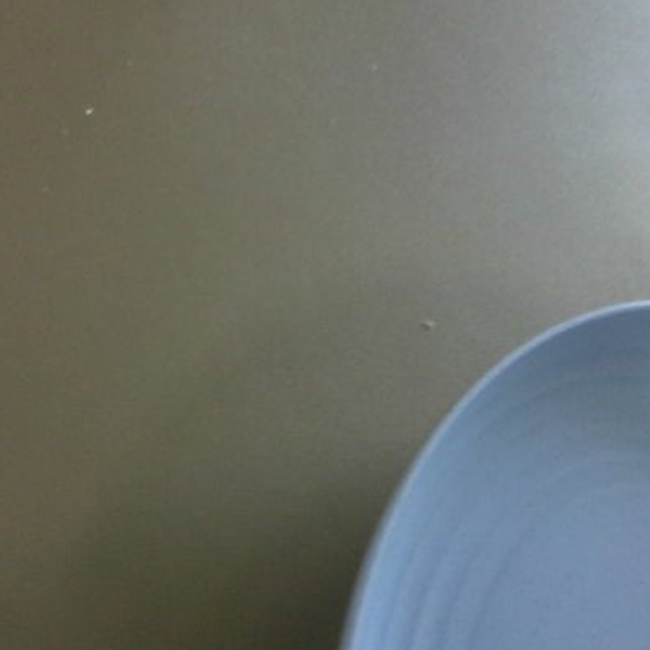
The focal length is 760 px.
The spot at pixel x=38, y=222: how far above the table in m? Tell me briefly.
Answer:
The spot at pixel x=38, y=222 is 0.000 m above the table.
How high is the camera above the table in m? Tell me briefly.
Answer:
The lens's height over the table is 0.228 m.
